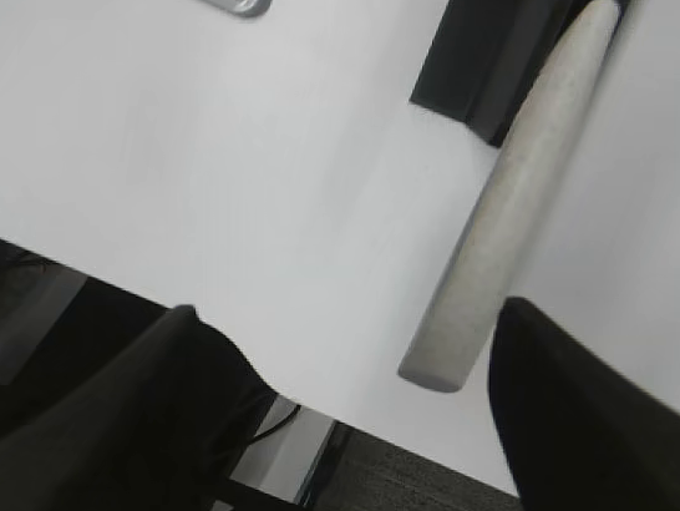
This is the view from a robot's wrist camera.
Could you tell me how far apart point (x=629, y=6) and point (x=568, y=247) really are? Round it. The real-world distance between point (x=629, y=6) and point (x=568, y=247) is approximately 0.12 meters.
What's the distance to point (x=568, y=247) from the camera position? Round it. The range from the camera to point (x=568, y=247) is 0.32 meters.
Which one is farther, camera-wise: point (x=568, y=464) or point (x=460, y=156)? Comparing point (x=568, y=464) with point (x=460, y=156), the object at greater depth is point (x=460, y=156).
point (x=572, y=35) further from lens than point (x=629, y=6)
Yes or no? no
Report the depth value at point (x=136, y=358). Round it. Point (x=136, y=358) lies at roughly 0.10 meters from the camera.
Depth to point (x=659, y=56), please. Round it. The estimated depth of point (x=659, y=56) from the camera is 0.29 meters.
